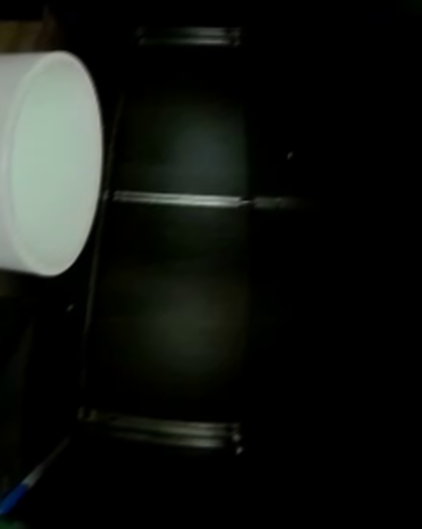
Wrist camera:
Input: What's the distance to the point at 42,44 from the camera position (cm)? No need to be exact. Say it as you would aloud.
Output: seventeen centimetres
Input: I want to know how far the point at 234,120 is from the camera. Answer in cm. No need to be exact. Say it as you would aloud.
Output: forty-seven centimetres
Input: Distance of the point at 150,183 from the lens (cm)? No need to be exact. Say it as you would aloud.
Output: forty-five centimetres
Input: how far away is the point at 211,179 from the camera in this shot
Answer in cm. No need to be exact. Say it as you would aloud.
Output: forty-six centimetres
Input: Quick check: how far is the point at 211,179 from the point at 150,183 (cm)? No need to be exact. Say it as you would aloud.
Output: ten centimetres
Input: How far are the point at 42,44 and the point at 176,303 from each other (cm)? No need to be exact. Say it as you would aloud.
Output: thirty-eight centimetres
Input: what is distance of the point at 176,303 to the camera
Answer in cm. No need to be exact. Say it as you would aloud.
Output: forty-five centimetres
